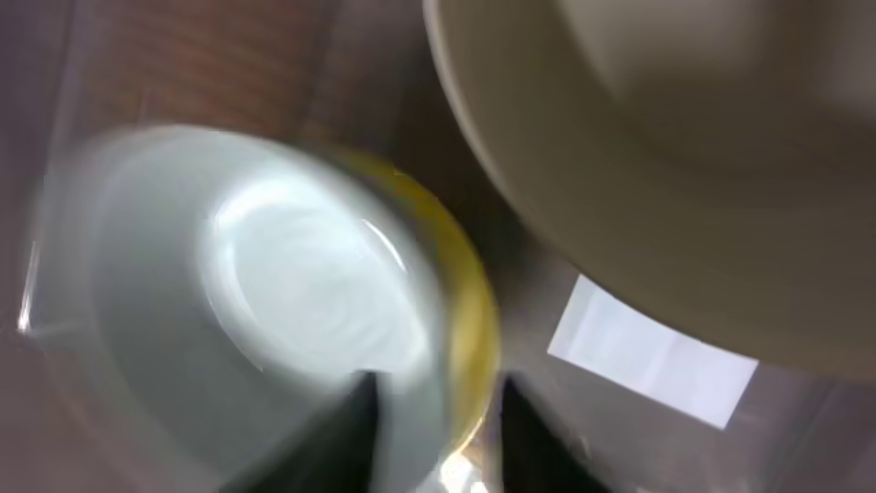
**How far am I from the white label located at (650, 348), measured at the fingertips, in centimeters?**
The white label located at (650, 348) sits 12.0 centimeters from the gripper's fingertips.

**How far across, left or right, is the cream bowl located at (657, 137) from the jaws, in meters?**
To line the gripper up with the cream bowl located at (657, 137), it needs to move 0.082 meters right.

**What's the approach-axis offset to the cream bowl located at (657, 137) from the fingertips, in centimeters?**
The along-axis distance from the fingertips to the cream bowl located at (657, 137) works out to 9.3 centimeters.

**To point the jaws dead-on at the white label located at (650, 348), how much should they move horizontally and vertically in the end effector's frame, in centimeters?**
In the gripper's frame, pointing the fingers straight at the white label located at (650, 348) calls for a shift of 8.6 centimeters right and 4.0 centimeters down.

